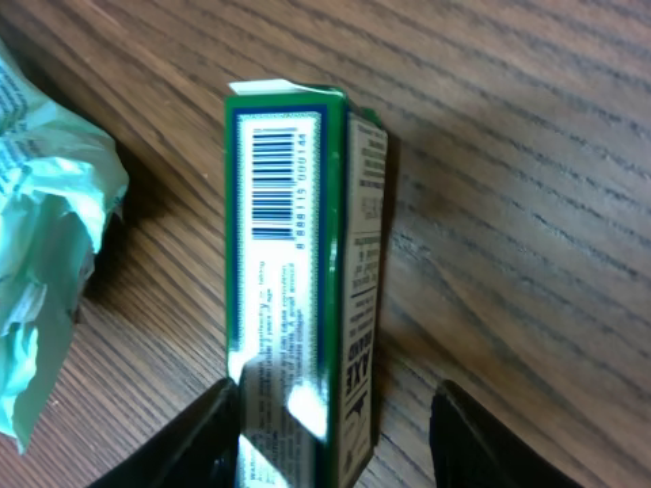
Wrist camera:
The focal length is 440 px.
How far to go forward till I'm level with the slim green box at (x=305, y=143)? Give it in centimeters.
1.7 centimeters
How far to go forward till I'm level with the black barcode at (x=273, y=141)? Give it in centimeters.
1.9 centimeters
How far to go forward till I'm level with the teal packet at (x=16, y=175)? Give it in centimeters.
1.6 centimeters
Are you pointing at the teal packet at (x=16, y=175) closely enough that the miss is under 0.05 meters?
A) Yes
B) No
B
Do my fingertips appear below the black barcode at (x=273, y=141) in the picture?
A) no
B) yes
B
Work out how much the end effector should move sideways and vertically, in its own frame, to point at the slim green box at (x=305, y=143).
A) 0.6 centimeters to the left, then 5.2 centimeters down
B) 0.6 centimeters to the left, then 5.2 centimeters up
B
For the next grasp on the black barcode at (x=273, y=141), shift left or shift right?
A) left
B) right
A
